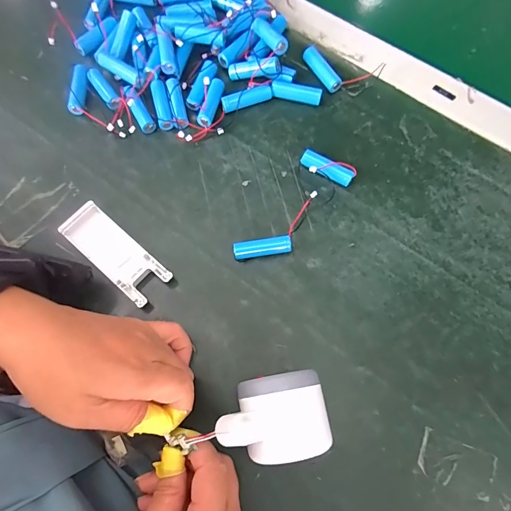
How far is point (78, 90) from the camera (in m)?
0.36
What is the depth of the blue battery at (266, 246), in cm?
31.6
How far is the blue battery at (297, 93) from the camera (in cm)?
35.9
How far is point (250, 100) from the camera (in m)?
0.35
